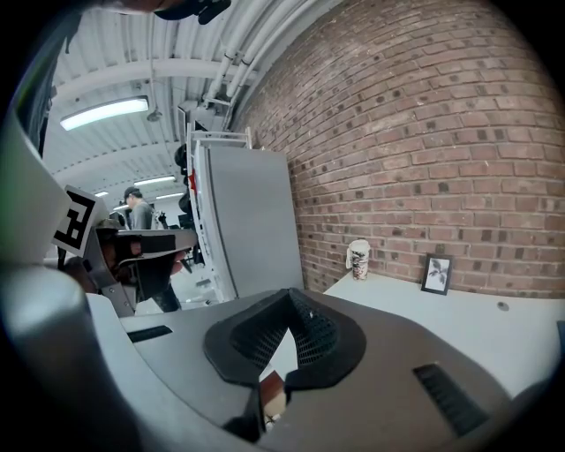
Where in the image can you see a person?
(137,208)

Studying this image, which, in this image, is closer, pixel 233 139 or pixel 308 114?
pixel 308 114

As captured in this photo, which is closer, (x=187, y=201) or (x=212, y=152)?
(x=212, y=152)

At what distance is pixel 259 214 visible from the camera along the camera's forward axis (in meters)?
0.720

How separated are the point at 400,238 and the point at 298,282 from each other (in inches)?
27.91

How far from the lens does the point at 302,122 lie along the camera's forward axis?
728 mm

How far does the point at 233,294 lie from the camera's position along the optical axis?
0.628 m

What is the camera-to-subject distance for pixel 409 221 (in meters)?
0.421

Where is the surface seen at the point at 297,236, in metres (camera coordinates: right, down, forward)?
(0.079, 0.092, 1.004)

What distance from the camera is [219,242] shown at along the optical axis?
1.937 feet

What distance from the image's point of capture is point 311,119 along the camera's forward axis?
0.672m

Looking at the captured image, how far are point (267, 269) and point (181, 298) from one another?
6.333 ft

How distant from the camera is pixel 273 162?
765mm

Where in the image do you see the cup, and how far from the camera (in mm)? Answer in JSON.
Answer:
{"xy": [358, 259], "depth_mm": 521}

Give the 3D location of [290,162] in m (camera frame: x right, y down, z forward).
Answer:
(0.017, -0.442, 0.906)

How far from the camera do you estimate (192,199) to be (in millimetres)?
915

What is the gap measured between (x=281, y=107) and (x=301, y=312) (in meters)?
1.234

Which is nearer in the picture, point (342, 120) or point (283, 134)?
point (342, 120)

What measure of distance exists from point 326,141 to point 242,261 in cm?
78.9
